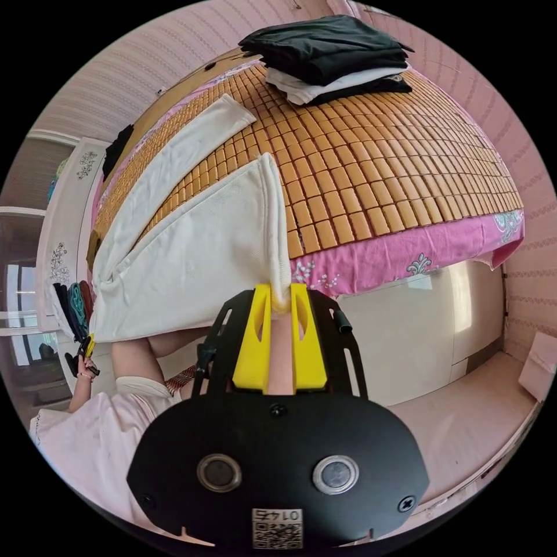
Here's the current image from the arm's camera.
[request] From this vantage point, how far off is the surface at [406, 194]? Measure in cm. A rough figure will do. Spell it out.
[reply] Seventeen centimetres.
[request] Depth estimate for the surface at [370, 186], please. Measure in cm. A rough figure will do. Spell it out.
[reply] Nineteen centimetres.
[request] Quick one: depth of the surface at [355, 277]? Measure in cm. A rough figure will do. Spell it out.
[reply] Twenty-one centimetres.
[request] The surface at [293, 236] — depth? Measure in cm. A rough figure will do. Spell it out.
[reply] Twenty-two centimetres.
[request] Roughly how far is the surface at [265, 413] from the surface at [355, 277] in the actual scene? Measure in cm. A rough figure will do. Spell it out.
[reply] Twenty-one centimetres.
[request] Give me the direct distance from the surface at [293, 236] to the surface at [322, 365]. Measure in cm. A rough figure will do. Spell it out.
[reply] Nineteen centimetres.
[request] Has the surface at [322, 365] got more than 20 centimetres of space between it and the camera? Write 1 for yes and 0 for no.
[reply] 0
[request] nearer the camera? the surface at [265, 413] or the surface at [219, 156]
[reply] The surface at [265, 413].
